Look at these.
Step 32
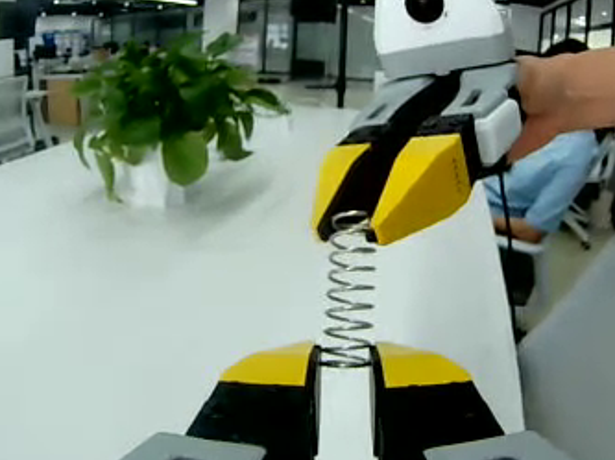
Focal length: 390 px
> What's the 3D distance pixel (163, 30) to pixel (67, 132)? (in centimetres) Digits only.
268
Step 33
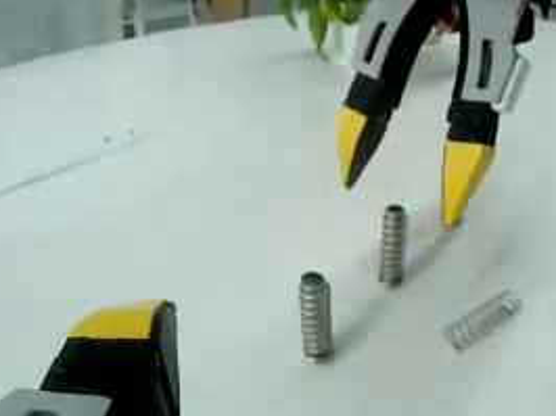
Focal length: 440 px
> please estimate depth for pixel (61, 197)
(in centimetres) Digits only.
40
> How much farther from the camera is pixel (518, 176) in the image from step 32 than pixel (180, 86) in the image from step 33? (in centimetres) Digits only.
32
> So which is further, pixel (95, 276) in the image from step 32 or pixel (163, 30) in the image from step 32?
pixel (163, 30) in the image from step 32
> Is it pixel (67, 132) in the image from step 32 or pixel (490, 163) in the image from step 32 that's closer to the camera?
pixel (490, 163) in the image from step 32
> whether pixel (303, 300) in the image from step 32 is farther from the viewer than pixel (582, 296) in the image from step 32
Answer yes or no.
Yes
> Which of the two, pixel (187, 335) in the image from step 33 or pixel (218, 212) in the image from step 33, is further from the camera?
pixel (218, 212) in the image from step 33
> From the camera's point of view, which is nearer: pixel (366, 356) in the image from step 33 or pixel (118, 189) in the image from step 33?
pixel (366, 356) in the image from step 33
